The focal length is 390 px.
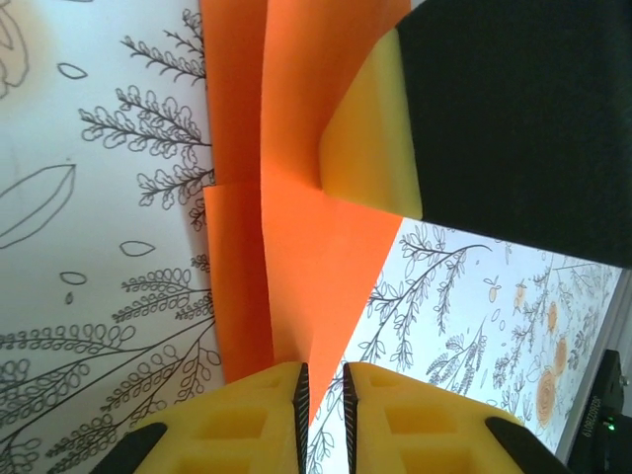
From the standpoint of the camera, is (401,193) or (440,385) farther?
(440,385)

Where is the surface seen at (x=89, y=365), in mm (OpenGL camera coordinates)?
(-46, -26, -77)

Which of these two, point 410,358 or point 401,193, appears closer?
point 401,193

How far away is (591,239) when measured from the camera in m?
0.056

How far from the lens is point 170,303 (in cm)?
8.8

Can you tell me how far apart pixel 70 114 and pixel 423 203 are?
7.0 centimetres

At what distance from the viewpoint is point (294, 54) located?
4.08 inches

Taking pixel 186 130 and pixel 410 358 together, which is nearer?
pixel 186 130

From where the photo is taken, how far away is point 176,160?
3.50 inches

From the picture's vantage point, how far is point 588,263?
346mm

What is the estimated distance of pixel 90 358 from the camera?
7.7 centimetres

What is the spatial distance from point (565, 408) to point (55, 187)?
14.26 inches

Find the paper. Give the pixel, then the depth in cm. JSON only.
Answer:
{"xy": [296, 237], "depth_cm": 10.8}

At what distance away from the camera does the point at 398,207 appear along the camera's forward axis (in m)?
0.071

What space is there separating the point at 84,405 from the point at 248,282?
43mm

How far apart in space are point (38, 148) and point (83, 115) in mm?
11

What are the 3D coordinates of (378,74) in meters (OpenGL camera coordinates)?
(0.011, 0.030, -0.070)

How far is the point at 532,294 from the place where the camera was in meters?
0.249
